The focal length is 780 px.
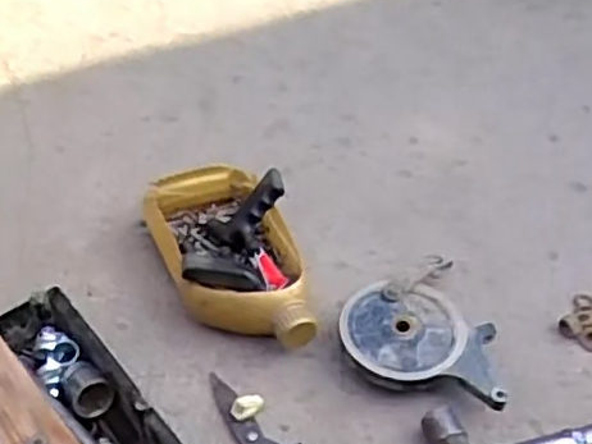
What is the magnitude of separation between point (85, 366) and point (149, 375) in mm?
72

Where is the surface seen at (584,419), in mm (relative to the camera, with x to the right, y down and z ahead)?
(264, 180, 720)

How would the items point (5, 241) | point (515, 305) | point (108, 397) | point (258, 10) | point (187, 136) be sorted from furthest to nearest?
point (258, 10), point (187, 136), point (5, 241), point (515, 305), point (108, 397)

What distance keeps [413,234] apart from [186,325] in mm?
274

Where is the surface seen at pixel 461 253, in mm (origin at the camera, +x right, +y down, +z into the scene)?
(181, 35, 849)

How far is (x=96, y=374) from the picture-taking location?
0.711 meters

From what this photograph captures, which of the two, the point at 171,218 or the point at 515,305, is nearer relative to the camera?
the point at 515,305

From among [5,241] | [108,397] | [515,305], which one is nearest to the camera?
[108,397]

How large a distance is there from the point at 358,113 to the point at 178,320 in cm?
35.4

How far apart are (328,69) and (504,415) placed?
517 millimetres

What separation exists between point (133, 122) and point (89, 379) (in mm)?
410

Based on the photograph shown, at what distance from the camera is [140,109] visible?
3.349ft

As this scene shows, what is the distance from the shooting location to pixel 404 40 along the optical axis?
1.006 metres

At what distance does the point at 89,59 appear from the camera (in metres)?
1.126

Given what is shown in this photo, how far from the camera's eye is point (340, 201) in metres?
0.908

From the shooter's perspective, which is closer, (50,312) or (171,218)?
(50,312)

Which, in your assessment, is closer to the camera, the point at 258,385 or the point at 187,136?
the point at 258,385

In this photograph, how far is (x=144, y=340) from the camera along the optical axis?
80.3 centimetres

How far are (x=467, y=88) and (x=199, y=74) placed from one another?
35.5 centimetres

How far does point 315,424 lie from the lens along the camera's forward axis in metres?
0.732

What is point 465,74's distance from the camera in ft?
3.244

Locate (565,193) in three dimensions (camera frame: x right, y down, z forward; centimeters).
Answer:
(30.9, -3.2, 89.0)

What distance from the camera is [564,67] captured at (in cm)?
98.2
